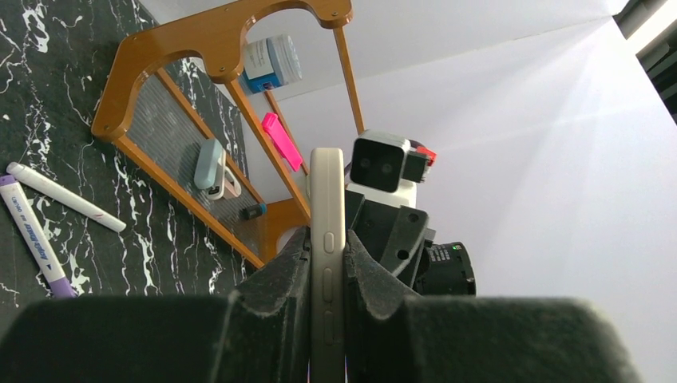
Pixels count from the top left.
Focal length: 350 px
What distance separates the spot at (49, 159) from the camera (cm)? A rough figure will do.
~32 centimetres

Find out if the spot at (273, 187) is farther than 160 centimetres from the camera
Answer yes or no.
No

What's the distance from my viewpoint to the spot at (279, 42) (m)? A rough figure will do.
~0.44 metres

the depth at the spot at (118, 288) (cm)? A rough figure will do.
~36 centimetres

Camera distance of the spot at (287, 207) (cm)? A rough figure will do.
~83 centimetres

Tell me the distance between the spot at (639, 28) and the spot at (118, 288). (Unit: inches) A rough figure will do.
~112 inches

